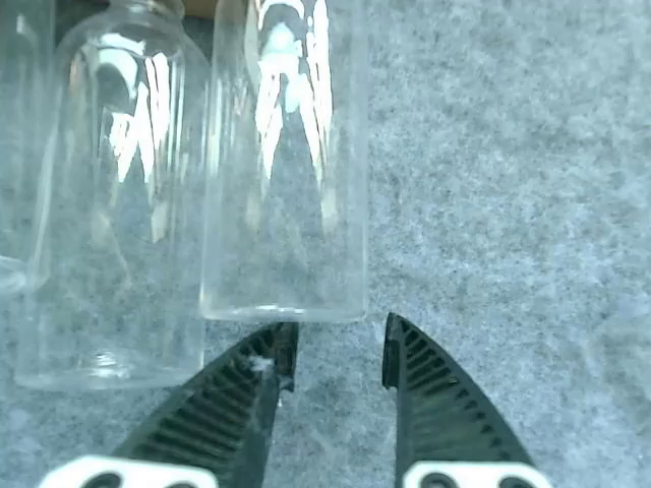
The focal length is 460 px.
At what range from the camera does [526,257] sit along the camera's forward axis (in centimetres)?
14.0

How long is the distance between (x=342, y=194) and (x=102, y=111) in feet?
0.263

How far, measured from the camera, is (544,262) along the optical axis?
139 mm

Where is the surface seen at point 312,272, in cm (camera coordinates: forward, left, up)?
(13.8, 0.7, -0.9)

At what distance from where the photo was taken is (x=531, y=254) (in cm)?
14.0

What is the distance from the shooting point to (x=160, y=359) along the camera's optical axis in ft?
0.440

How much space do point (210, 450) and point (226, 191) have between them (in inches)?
3.19

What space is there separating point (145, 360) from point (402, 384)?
79mm

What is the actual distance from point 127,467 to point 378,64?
129 millimetres

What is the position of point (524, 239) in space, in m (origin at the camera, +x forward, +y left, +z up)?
(0.140, -0.057, 0.002)

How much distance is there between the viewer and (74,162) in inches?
5.60

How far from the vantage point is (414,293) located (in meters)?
0.138

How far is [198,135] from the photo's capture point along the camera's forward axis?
144mm

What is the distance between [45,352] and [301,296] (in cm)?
7.6

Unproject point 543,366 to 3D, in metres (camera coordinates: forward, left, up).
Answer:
(0.135, -0.060, -0.036)

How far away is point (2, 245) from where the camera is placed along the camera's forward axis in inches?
5.44

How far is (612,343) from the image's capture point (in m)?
0.136

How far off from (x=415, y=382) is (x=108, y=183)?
0.109 meters
